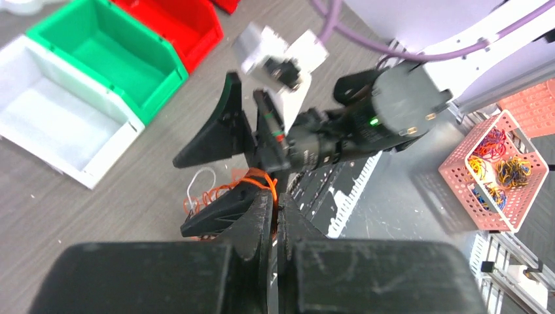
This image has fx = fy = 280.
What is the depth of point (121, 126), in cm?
45.6
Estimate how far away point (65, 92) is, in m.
0.437
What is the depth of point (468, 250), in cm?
69.1
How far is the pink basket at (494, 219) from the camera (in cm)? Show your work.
Physical size ≈ 23.8 cm
Edge pixels: (468, 134), (525, 214)
Apparent size = √((525 - 468)² + (214 - 134)²) = 98 px
Depth = focal length × physical size / apparent size = 280 × 23.8 / 98 = 68.0 cm
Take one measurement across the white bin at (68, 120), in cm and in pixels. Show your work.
Physical size ≈ 12.1 cm
Edge pixels: (32, 152), (82, 73)
Apparent size = √((82 - 32)² + (152 - 73)²) = 93 px
